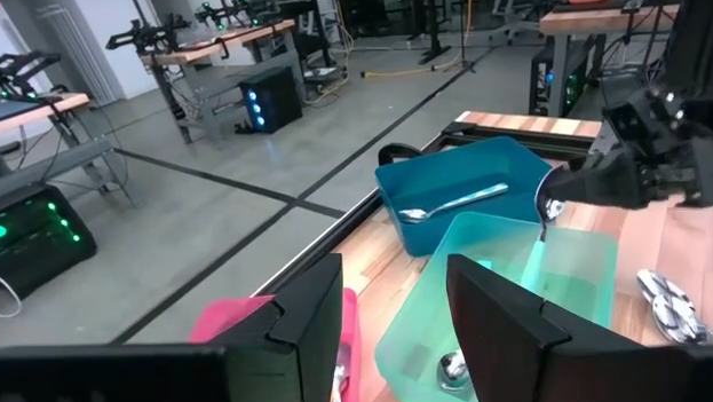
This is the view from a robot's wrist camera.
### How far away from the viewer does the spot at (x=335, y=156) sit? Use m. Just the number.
2.79

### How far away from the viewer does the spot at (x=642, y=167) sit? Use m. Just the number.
0.34

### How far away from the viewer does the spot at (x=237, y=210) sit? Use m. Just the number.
2.41

